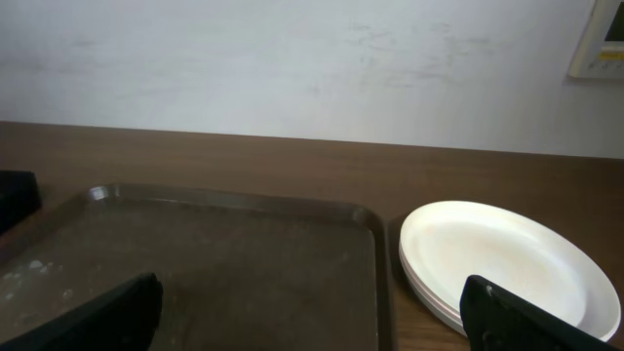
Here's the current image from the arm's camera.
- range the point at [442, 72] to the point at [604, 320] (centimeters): 41.5
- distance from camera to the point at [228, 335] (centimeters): 26.5
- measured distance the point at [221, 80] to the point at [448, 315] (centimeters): 53.4
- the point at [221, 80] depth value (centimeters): 60.4
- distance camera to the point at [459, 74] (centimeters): 54.7
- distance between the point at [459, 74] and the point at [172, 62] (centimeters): 52.8
